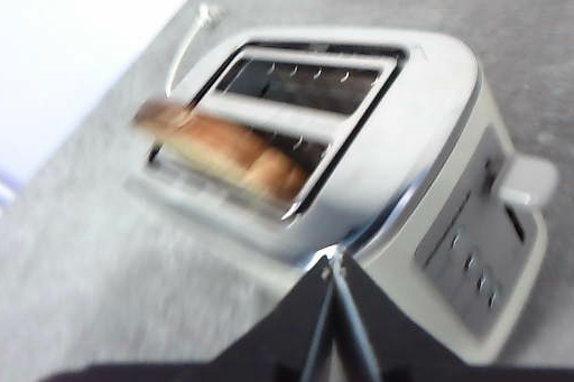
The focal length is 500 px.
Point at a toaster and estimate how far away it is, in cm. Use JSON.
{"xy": [419, 186], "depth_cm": 22.3}
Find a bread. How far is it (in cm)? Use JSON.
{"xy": [218, 147], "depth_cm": 27.1}
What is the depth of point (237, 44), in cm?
38.1
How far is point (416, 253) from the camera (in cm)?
23.4
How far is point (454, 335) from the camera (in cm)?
28.1
